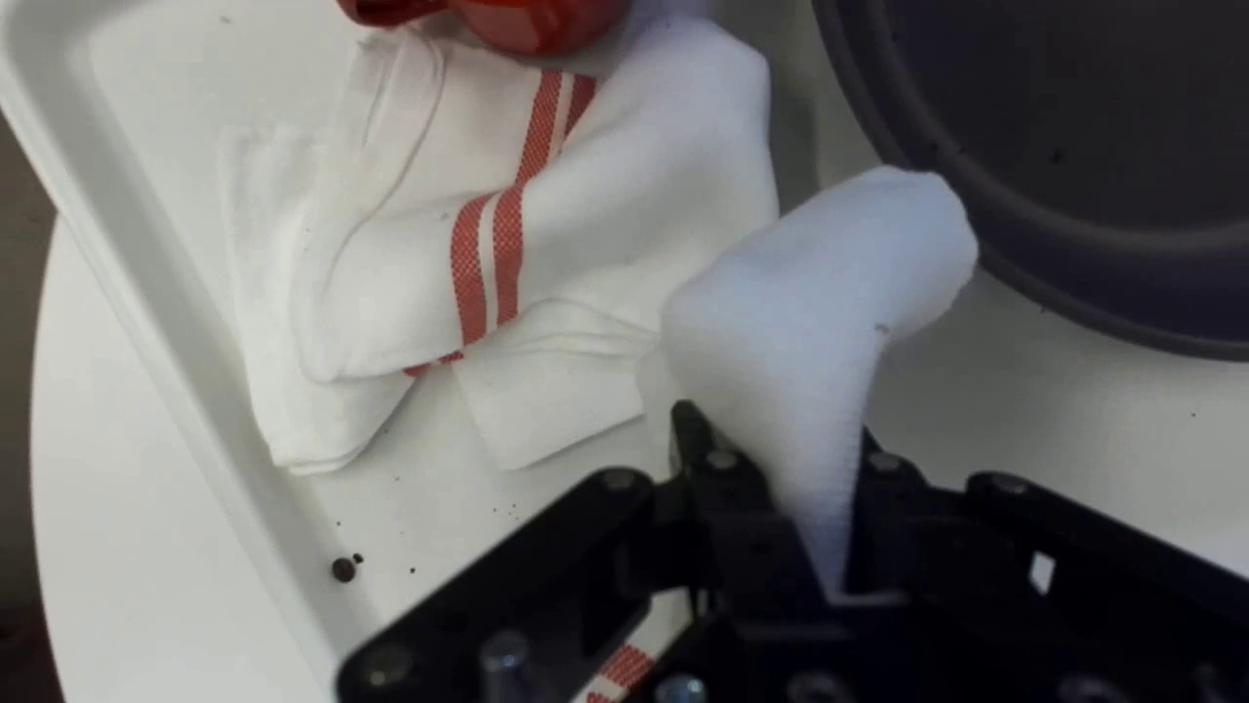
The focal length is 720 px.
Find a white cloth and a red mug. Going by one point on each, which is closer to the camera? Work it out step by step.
White cloth: at (839, 281), depth ~ 13.6 cm
Red mug: at (540, 35), depth ~ 25.0 cm
Comparison: 13.6 < 25.0
Closer to the camera: white cloth
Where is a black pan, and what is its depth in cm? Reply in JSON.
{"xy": [1068, 101], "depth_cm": 27.5}
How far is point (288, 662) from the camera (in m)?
0.32
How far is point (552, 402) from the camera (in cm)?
28.7
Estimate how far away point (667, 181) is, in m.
0.24
